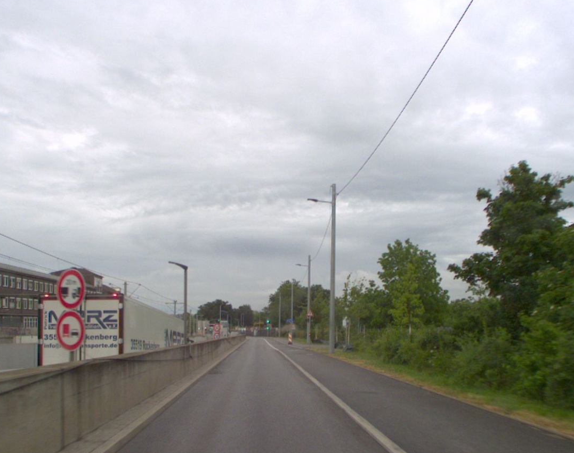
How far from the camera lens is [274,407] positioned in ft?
32.5

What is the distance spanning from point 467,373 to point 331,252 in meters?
21.1

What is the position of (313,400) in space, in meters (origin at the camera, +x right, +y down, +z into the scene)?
(0.57, 3.75, 10.91)

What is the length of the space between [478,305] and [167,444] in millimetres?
24151

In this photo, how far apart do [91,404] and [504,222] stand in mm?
18060

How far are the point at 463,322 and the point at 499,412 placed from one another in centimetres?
1433

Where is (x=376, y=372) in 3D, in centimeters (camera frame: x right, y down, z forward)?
(308, 501, 1761)

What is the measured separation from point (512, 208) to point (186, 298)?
12.7 m

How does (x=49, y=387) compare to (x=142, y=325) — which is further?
(x=142, y=325)

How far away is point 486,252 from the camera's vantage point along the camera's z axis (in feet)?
74.3

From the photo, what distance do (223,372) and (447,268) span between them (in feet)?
34.9

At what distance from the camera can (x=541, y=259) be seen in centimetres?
1901

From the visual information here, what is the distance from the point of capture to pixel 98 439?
6308mm

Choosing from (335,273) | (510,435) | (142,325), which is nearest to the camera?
(510,435)

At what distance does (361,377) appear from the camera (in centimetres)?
1586

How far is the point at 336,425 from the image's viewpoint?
7.94 metres

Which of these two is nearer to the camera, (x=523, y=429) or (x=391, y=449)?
(x=391, y=449)

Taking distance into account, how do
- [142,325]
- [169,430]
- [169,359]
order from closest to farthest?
[169,430], [169,359], [142,325]

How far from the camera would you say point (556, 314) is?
560 inches

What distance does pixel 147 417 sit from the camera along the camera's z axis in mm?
8045

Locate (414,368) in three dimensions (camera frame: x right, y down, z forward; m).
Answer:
(5.05, 5.60, 20.32)

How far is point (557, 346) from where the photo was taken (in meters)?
10.7

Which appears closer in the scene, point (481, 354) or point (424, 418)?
point (424, 418)
